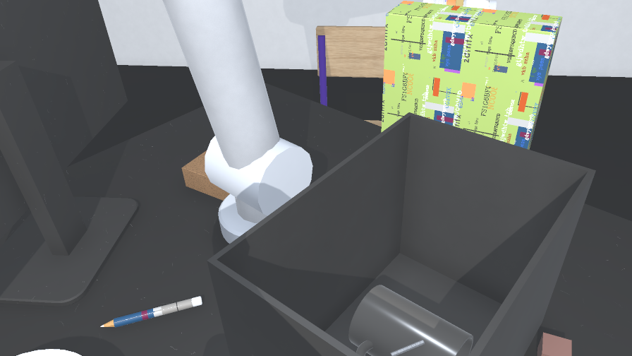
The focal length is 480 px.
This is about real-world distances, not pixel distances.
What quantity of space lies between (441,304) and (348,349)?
0.33m

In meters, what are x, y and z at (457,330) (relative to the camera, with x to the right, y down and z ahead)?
(0.143, 0.154, 0.490)

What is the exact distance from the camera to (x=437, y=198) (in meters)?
0.59

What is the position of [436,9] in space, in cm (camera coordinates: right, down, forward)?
(14.5, -20.3, 58.2)

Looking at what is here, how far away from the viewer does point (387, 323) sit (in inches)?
19.73

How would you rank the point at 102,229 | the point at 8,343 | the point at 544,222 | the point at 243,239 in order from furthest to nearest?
the point at 102,229 > the point at 8,343 > the point at 544,222 > the point at 243,239

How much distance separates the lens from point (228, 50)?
1.716 feet

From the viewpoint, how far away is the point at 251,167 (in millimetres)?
626

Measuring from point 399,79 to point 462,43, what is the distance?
92 millimetres

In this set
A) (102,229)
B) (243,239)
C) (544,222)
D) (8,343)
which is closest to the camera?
(243,239)

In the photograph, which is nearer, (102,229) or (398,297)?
(398,297)

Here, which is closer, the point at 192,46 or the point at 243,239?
the point at 243,239

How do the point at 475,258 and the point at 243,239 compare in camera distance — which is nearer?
the point at 243,239

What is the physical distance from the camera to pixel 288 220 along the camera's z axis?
17.13 inches

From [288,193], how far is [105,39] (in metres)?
0.44

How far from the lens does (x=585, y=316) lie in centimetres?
58.2

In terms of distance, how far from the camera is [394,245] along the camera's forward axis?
2.145 feet

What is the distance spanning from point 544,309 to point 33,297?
0.63m

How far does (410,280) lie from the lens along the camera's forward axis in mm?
636

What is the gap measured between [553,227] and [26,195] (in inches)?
24.38

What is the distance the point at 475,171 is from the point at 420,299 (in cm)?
18.3

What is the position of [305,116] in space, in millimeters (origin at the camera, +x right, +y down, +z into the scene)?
(-22, -129, 1023)

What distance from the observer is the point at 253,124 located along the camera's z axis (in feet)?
1.95
